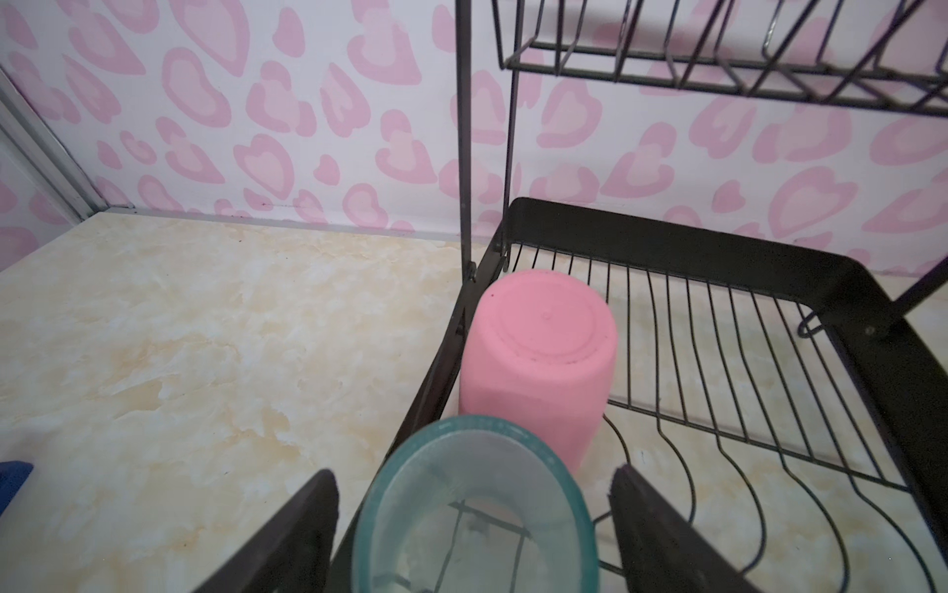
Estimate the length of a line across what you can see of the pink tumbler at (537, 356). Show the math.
Real size ≈ 6.0 cm
Edges: (471, 324), (609, 392)
Size in the image = √((609 − 471)² + (392 − 324)²) = 154 px
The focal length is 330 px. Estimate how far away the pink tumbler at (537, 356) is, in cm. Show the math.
Distance = focal length × real size ÷ size in the image = 330 × 6.0 ÷ 154 = 12.9 cm
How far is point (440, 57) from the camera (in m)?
0.310
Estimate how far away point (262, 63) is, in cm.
33.3
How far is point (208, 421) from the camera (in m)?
0.243
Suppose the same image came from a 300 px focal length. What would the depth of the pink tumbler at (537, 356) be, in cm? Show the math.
Distance = focal length × real size ÷ size in the image = 300 × 6.0 ÷ 154 = 11.7 cm
